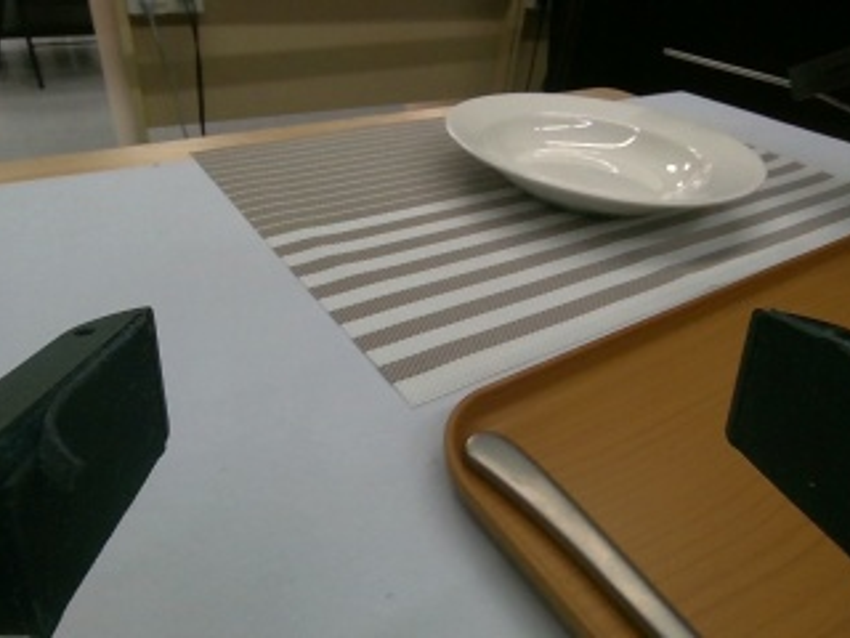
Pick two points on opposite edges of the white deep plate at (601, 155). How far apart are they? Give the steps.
Real size ≈ 19.5 cm
Edge pixels: (455, 139), (764, 175)
Size in the image = √((764 − 455)² + (175 − 139)²) = 311 px
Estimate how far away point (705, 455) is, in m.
0.210
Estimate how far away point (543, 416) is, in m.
0.221
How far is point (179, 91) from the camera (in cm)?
141.6
